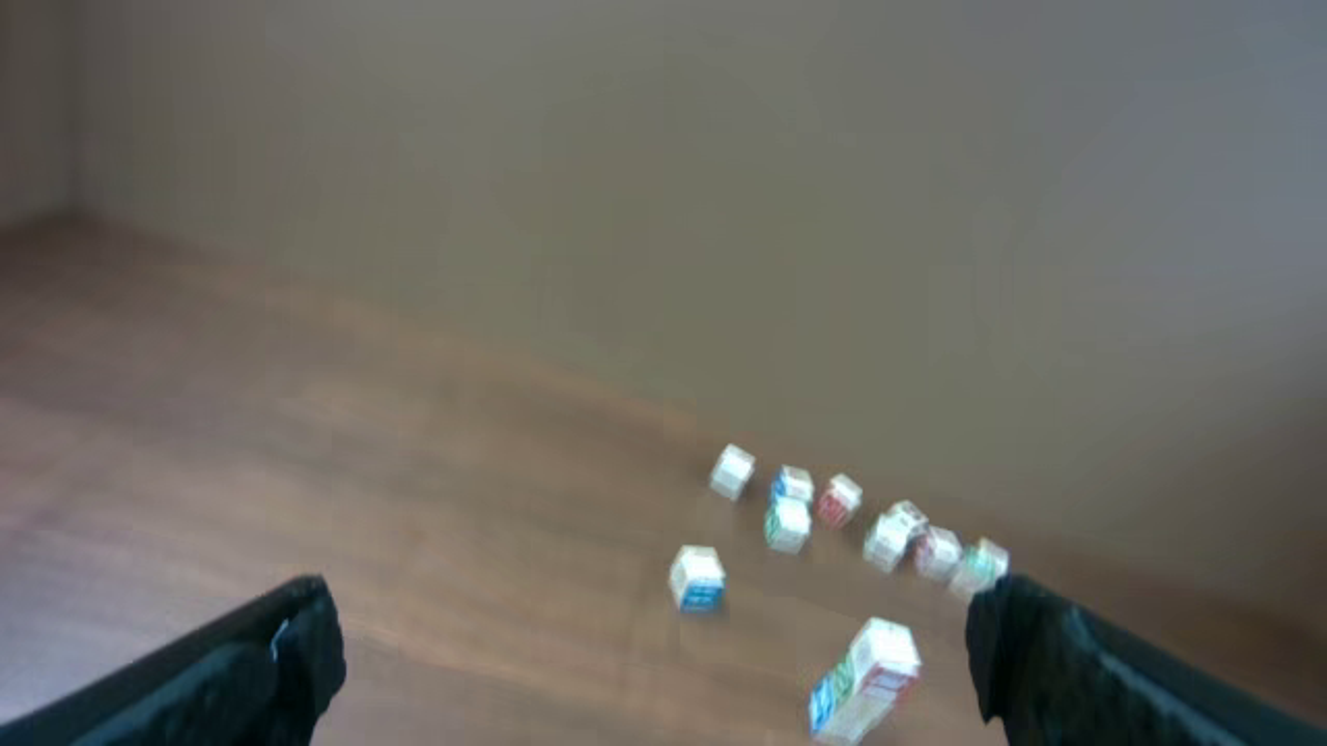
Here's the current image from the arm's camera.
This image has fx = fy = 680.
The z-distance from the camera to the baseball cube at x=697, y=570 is 52 centimeters.
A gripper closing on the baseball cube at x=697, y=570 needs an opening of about 4 centimeters.
